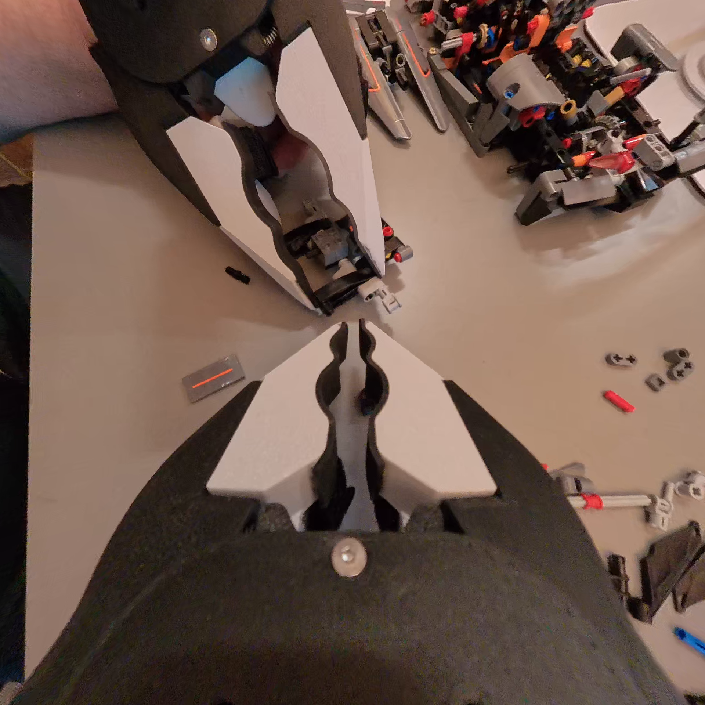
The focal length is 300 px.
The surface at (x=653, y=261) sits 198 millimetres from the camera.
Checking the surface at (x=427, y=284) against the surface at (x=541, y=553), the one with less depth is the surface at (x=541, y=553).
The additional distance from the camera to the surface at (x=474, y=298), beyond the surface at (x=322, y=348), is 81 millimetres.
Between the surface at (x=300, y=44) and the surface at (x=235, y=445), the one that comes first in depth is the surface at (x=235, y=445).
